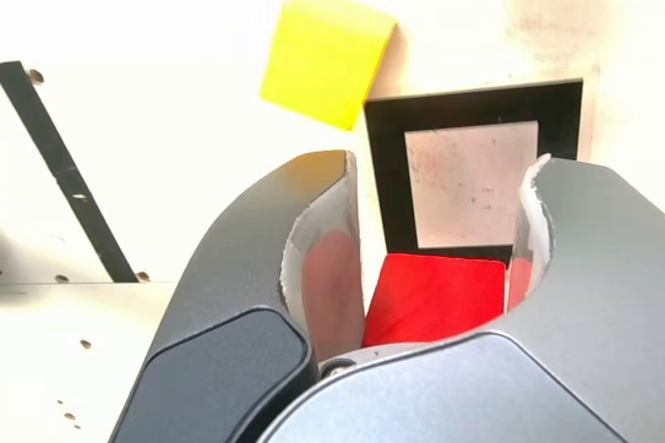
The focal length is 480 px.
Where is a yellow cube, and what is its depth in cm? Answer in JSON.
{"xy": [331, 39], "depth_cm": 17.3}
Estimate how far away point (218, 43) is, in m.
0.221
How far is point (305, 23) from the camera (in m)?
0.171
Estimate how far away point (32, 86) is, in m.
0.248
